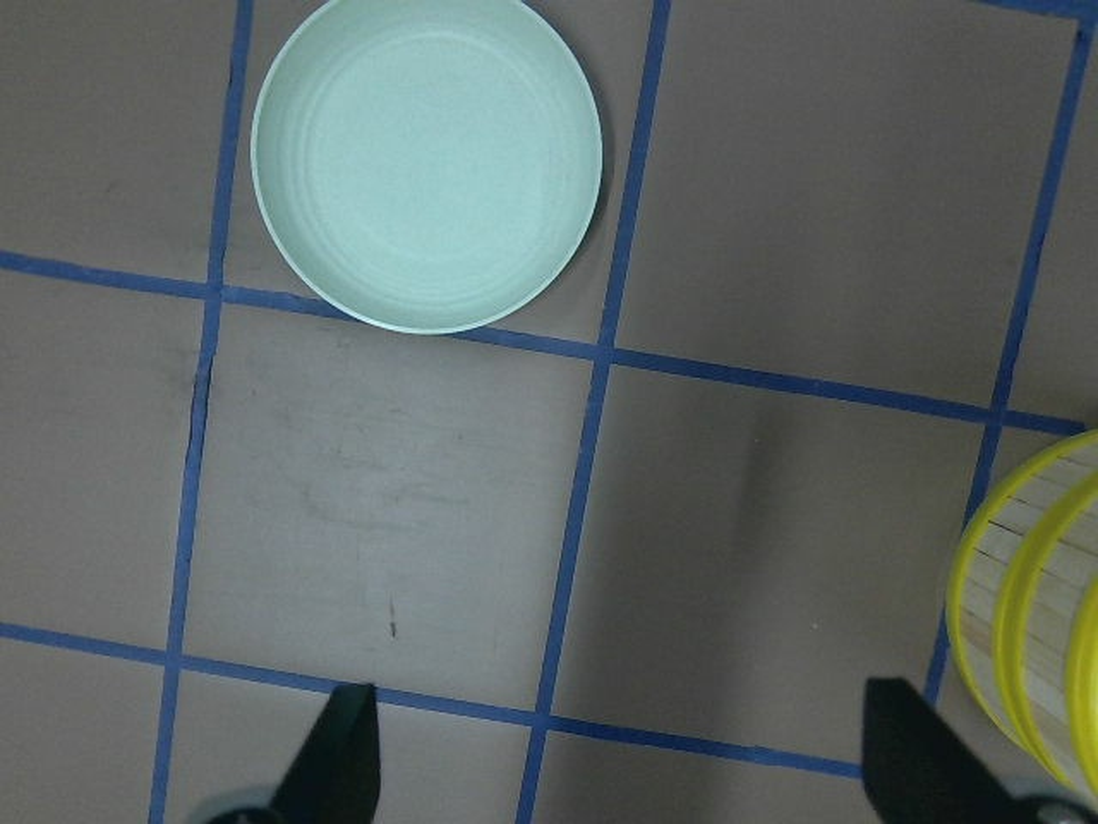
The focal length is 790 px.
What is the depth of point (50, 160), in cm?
48.2
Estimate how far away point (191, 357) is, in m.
0.494
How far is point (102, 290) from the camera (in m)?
0.490
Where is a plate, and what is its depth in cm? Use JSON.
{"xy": [429, 138], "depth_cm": 47.2}
